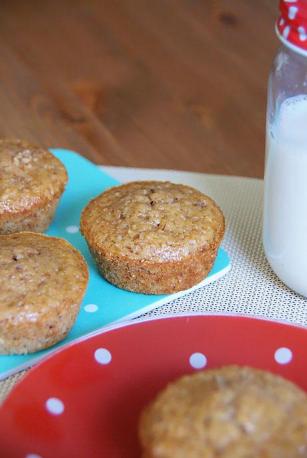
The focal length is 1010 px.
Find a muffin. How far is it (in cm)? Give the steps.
Position in the image: (153, 236)
Edge pixels: (81, 231), (219, 240)
Size in pixels = √((219 − 81)² + (240 − 231)²) = 138 px
Actual size ≈ 6.9 cm
Distance = focal length × actual size / size in pixels = 1010 × 6.9 / 138 = 50.5 cm
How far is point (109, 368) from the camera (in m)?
0.441
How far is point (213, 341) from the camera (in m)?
0.450
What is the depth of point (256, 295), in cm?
51.4
